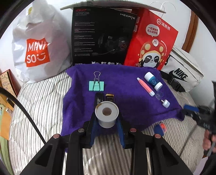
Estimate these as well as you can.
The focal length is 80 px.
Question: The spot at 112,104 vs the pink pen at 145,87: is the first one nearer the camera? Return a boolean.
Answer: true

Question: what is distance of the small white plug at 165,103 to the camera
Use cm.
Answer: 21.9 cm

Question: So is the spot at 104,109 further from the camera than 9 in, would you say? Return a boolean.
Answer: false

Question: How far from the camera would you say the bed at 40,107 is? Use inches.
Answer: 6.8 in

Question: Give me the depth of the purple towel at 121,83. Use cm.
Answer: 26.8 cm

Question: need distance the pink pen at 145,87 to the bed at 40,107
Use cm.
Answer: 33.6 cm

